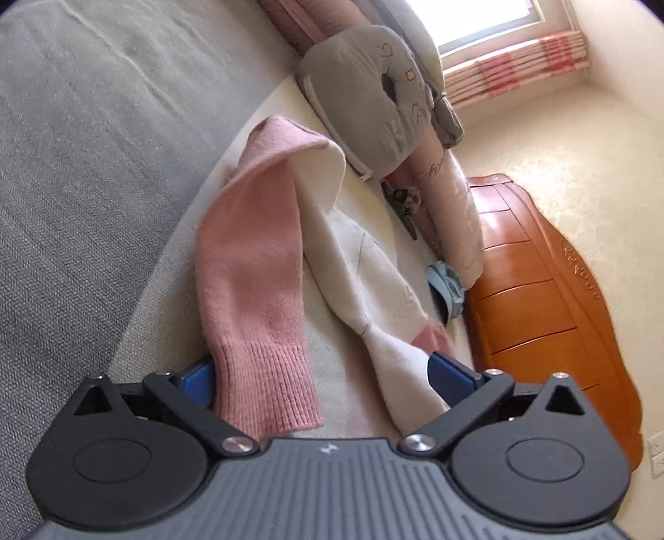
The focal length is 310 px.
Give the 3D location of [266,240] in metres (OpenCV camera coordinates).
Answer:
(-0.034, -0.021, 0.164)

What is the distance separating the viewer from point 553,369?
2.850 ft

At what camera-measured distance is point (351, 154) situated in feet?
1.679

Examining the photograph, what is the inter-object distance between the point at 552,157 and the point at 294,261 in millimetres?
2210

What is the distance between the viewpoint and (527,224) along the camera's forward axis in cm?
134.1

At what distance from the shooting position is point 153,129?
0.463 feet

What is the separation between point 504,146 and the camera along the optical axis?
1.875 meters

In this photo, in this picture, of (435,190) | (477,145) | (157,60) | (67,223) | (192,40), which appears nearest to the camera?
(67,223)

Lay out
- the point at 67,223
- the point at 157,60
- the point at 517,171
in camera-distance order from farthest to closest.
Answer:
1. the point at 517,171
2. the point at 157,60
3. the point at 67,223

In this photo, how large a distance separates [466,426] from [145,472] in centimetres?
7.2

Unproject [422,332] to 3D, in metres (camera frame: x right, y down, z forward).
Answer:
(0.130, 0.073, 0.412)

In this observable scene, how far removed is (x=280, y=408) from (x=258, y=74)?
364 millimetres

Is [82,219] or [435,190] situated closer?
[82,219]

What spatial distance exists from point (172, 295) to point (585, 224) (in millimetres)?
1826

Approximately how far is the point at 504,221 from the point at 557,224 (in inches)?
13.25

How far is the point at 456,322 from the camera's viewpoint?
94.6 cm

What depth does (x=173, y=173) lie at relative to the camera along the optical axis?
147 mm

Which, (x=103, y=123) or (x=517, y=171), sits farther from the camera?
(x=517, y=171)

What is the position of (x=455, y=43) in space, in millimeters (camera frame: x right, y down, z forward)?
(1009, -1895, 1777)

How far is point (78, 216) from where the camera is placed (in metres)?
0.092

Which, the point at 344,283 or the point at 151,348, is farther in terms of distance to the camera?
the point at 344,283

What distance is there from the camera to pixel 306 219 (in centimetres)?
23.5

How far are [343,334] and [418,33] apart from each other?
2.684 ft
